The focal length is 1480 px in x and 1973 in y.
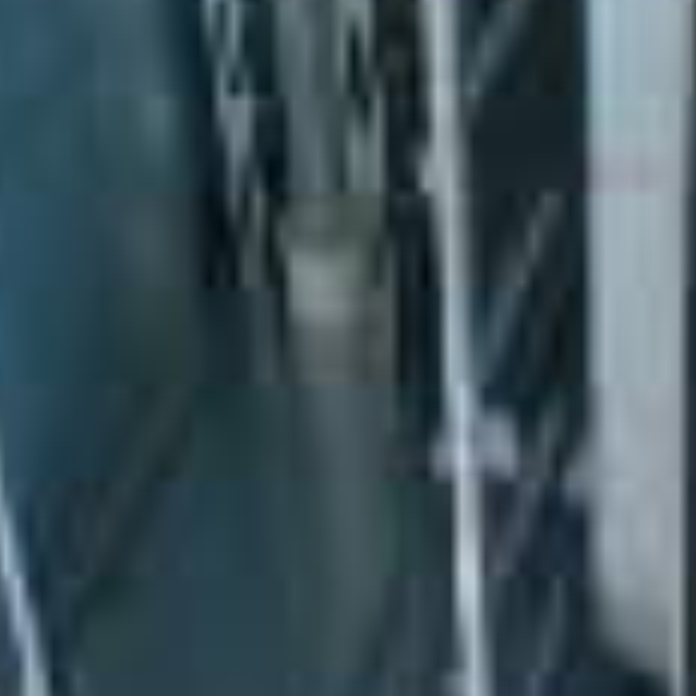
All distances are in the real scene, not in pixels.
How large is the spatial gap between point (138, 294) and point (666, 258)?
0.11 metres

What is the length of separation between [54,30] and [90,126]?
1.5cm

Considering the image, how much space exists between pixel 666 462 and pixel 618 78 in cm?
3.8

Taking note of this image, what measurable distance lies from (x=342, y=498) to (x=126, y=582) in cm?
3.5

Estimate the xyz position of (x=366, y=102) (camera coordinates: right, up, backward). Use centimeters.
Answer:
(0.3, 3.0, -23.8)

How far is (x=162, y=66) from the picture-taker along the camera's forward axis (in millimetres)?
235

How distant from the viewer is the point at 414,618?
0.22 meters

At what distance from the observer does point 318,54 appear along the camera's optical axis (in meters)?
0.24

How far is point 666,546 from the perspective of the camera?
17.5cm

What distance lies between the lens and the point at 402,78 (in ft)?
0.77

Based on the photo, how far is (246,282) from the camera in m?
0.26

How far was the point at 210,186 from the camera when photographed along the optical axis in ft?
0.83

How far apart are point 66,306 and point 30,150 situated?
2.1 cm

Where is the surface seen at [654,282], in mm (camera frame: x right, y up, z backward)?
(33, 5, -158)

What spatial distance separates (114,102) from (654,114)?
0.10 m

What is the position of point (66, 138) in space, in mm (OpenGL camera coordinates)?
(-41, 23, -214)

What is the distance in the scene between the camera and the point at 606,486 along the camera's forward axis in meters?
0.17

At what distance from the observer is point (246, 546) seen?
0.23 m
